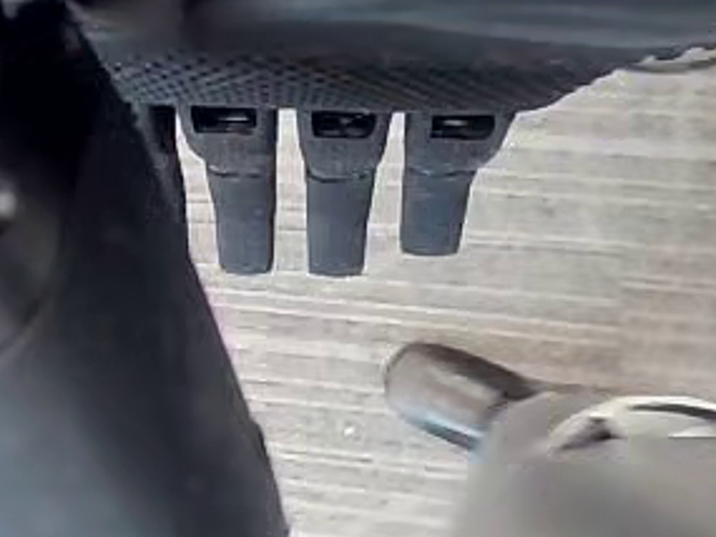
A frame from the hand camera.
Please identify which of pixel 453,402 and pixel 687,23 is nearest the camera.
=> Pixel 687,23.
Please identify which of pixel 521,69 and pixel 121,272 is nearest the camera.
=> Pixel 121,272.
How much distance separates the camera from pixel 162,94?
=> 3.4 in.
how far apart pixel 453,402 and pixel 187,304
=> 23.0 in.
Find the depth of pixel 187,304.
=> 2.7 in.
Pixel 423,38 — depth?
=> 2.8 in.
